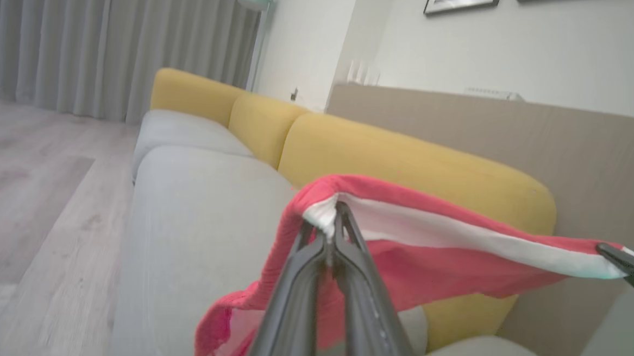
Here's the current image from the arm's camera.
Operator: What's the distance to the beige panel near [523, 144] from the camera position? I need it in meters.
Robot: Roughly 0.763 meters
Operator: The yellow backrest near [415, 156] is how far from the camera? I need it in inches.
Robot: Roughly 29.8 inches
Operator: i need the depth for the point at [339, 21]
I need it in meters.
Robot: Roughly 1.724 meters
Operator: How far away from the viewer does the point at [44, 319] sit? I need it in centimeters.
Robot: Roughly 63.6 centimeters
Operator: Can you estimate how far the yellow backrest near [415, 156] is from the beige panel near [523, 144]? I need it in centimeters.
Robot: Roughly 33.8 centimeters
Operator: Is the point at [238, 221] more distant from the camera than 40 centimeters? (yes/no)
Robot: Yes
